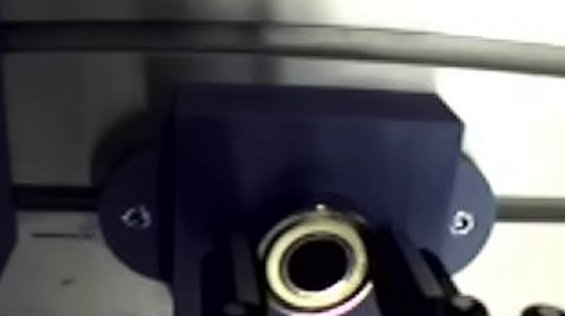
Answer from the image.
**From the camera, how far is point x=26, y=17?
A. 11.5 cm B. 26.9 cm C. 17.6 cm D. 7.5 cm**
C.

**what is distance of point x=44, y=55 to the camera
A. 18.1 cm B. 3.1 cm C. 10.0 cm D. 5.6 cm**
A.

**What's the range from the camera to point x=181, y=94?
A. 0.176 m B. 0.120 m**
A.

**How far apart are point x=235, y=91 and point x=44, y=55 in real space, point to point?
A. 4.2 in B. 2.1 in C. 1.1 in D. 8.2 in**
B.

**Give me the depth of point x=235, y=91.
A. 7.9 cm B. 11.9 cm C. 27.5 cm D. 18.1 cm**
D.

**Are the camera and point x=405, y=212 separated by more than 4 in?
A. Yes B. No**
A.

